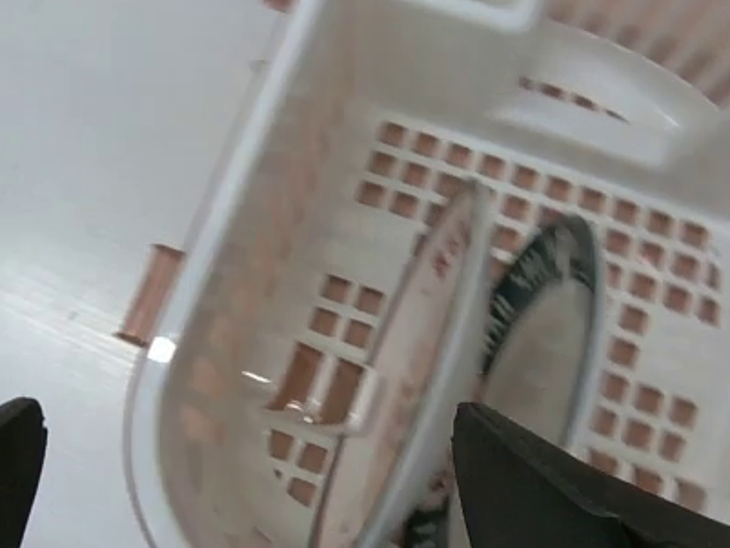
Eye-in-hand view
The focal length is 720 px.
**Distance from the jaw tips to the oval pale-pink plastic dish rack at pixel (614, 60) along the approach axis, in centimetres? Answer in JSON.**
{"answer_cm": 33.2}

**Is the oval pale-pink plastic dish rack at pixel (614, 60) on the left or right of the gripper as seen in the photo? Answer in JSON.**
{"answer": "right"}

